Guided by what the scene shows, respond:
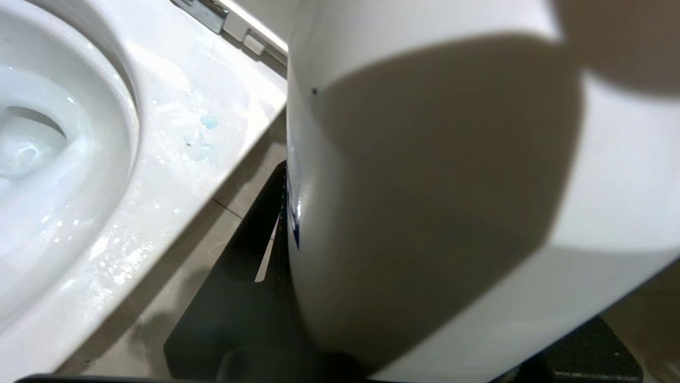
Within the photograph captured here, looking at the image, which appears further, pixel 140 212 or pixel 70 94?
pixel 70 94

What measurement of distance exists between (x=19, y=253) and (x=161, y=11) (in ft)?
0.884

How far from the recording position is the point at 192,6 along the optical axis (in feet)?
1.145

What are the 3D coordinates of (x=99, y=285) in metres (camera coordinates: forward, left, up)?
(0.290, 0.182, -0.071)

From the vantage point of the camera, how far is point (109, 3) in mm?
327

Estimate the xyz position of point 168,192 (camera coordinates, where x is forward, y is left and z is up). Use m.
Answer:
(0.324, 0.145, -0.001)

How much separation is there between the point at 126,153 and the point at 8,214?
14.8 cm

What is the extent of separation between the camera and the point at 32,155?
17.82 inches

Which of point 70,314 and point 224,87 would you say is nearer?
point 70,314

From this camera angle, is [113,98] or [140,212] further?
[113,98]

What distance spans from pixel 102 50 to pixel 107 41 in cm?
2.5

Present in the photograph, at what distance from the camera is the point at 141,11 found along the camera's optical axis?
33.8 cm

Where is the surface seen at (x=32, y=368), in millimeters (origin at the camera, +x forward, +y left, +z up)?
(262, 210, -121)

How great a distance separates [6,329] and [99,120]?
23.1 centimetres

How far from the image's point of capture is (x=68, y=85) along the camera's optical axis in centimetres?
41.4

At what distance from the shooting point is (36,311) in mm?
272

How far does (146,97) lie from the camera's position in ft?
1.082

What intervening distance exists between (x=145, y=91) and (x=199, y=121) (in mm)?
50

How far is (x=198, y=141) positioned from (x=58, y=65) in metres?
0.195

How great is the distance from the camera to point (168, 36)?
345 mm

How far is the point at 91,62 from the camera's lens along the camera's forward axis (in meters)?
0.378
